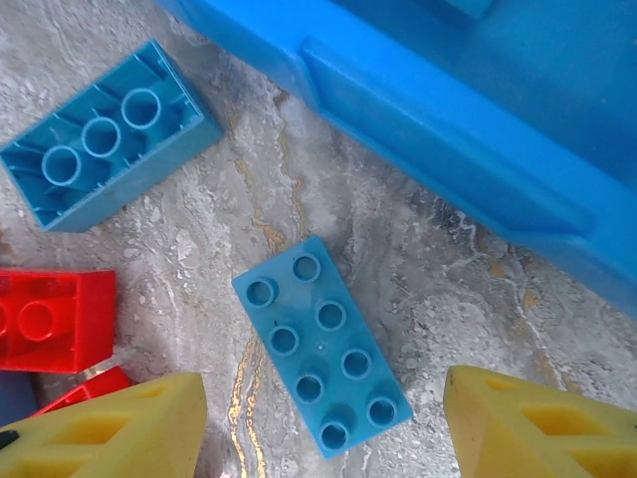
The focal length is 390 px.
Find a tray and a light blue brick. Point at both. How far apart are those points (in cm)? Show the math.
Tray: at (448, 149), depth ≈ 8.6 cm
Light blue brick: at (320, 358), depth ≈ 12.0 cm
Difference in the image plane ≈ 6.3 cm
Depth difference = 12.0 − 8.6 = 3.4 cm
Straight-line distance = √(difference in the image plane² + depth difference²) = √(6.3² + 3.4²) = 7.2 cm
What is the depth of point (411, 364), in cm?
13.7
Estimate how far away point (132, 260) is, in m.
0.145
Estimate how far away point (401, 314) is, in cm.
13.7
